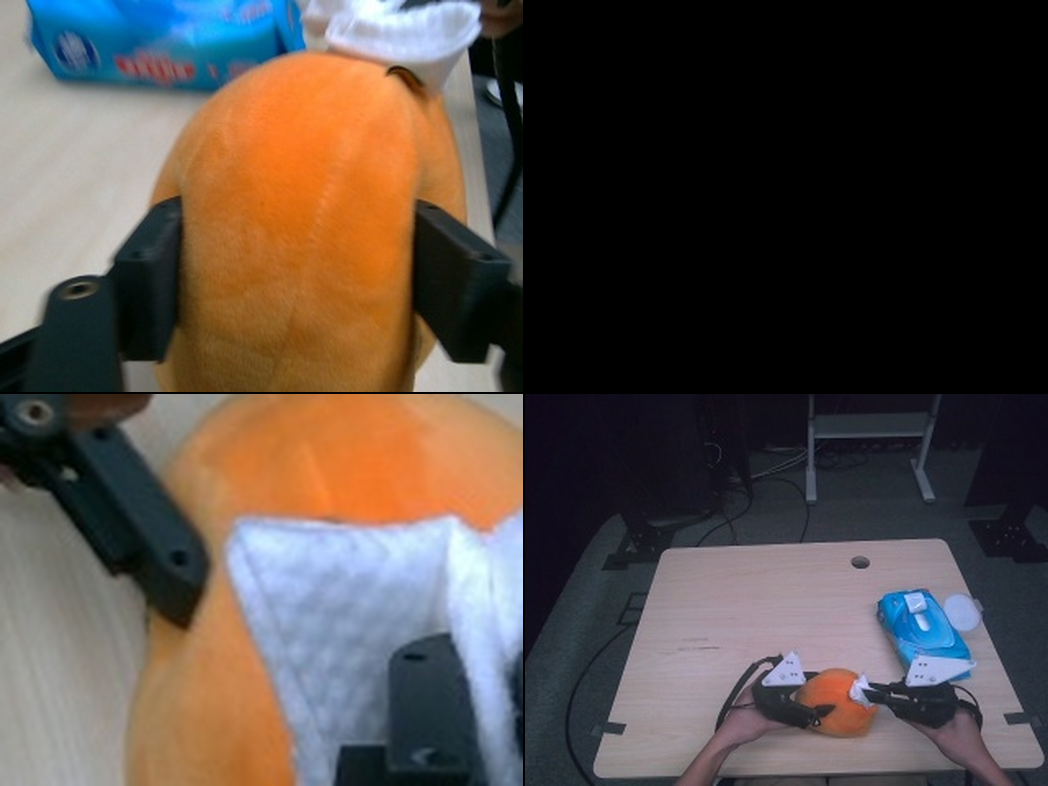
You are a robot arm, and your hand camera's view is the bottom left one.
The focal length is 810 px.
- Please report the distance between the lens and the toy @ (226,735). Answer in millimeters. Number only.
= 119
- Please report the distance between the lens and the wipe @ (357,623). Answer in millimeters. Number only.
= 106
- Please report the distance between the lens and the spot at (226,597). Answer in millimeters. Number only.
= 130
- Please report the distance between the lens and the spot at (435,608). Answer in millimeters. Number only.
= 109
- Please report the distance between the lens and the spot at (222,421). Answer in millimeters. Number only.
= 171
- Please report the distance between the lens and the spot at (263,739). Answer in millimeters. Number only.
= 113
